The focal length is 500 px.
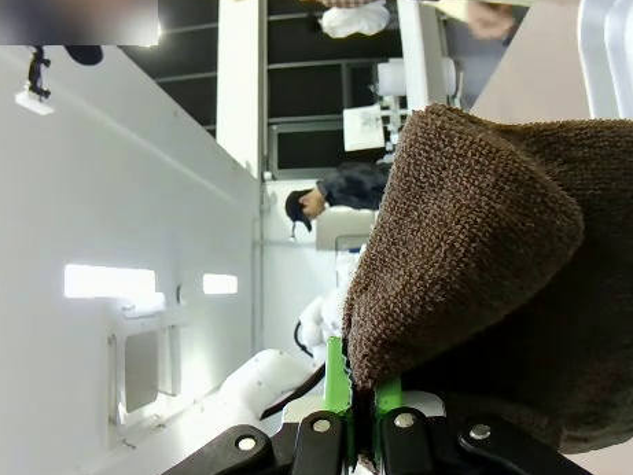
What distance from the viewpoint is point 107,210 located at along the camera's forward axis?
9.121 feet

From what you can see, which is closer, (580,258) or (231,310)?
(580,258)

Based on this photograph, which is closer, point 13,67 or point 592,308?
point 592,308

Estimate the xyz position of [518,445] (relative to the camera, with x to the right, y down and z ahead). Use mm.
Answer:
(42, 42, 91)

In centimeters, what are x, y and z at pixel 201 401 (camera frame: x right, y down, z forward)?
(-97.4, 143.0, 410.8)

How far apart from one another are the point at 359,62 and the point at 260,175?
1972 mm

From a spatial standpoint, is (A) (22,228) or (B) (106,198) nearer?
(A) (22,228)

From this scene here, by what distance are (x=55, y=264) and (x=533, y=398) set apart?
2.508 meters

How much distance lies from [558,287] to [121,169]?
315.0 cm

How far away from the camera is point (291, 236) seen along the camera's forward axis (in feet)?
20.243

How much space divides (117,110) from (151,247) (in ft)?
3.241

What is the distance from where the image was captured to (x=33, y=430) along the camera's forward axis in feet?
6.410

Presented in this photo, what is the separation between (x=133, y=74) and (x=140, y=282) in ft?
4.661

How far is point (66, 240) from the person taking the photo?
2.347 meters

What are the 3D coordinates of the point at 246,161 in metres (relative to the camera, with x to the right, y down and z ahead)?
(-0.853, -0.937, 6.064)

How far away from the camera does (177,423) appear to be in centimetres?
359.1

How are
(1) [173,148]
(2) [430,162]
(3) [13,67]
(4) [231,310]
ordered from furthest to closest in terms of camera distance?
1. (4) [231,310]
2. (1) [173,148]
3. (3) [13,67]
4. (2) [430,162]

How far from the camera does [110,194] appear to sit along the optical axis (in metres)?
2.831

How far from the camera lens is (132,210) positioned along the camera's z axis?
122.29 inches

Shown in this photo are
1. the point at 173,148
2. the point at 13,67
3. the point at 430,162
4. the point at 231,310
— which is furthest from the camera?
the point at 231,310

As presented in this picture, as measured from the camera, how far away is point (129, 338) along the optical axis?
9.705 ft

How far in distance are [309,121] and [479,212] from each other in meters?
6.467

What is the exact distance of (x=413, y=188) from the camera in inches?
4.46
